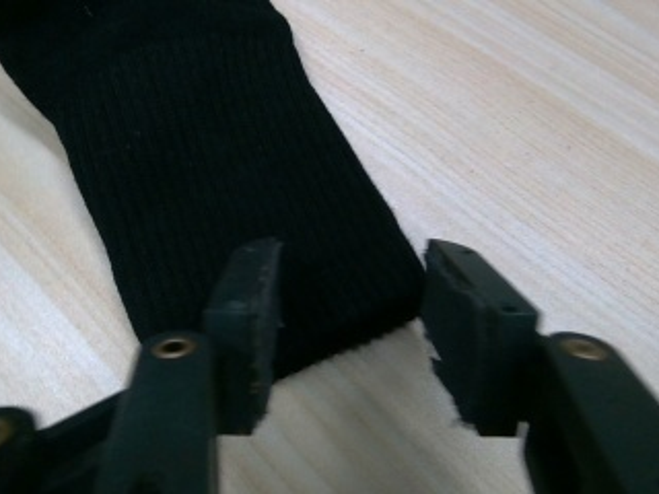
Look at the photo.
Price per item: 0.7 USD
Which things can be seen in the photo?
A black ribbed fabric item, a pale wood-grain surface and two dark gripper jaws are in view.
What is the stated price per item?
The stated price per item is 0.7 USD.
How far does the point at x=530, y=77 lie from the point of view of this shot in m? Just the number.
0.148
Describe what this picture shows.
A black ribbed piece of fabric, which looks like a sock, lies on a light wood-grain surface with a gripper's dark jaws near its end.
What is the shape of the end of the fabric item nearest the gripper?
Roughly straight-edged and rectangular
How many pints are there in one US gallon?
8 pints
